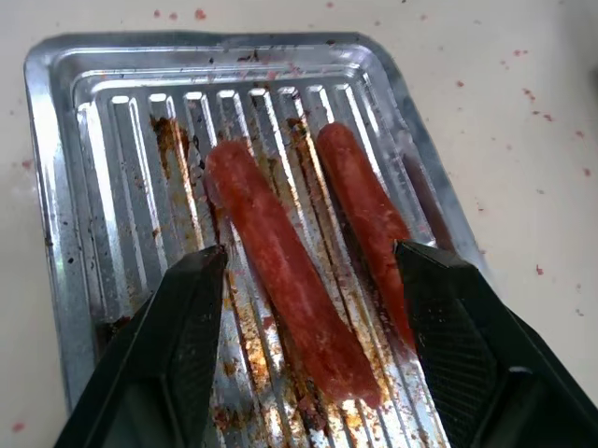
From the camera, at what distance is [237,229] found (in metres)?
0.12

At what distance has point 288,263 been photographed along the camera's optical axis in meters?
0.12

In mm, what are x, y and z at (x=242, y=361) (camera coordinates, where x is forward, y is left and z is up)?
(116, 16, -45)

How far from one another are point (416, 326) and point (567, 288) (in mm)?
106

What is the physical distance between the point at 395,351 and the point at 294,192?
2.73 inches

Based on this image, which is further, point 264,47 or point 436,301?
point 264,47

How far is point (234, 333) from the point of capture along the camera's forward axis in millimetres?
119

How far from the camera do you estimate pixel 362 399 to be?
0.12 m

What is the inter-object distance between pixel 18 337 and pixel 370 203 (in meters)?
0.12

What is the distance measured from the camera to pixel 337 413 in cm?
11.9

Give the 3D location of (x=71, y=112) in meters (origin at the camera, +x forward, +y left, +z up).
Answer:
(0.123, 0.075, 0.037)

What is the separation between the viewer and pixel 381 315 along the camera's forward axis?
13.5 centimetres

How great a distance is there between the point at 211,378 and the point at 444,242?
0.10m

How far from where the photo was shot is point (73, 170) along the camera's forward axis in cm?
11.6

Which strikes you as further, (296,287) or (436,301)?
(296,287)

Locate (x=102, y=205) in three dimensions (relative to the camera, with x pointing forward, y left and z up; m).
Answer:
(0.116, 0.061, 0.005)

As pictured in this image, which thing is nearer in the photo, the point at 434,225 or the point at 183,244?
the point at 183,244

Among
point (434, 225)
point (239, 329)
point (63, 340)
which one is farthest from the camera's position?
point (434, 225)

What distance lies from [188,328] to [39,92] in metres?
0.10

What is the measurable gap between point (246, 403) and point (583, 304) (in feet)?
0.49

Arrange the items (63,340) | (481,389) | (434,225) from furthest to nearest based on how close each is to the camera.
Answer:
1. (434,225)
2. (63,340)
3. (481,389)

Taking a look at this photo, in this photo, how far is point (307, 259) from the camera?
12.2 cm

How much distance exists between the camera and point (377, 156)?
158mm
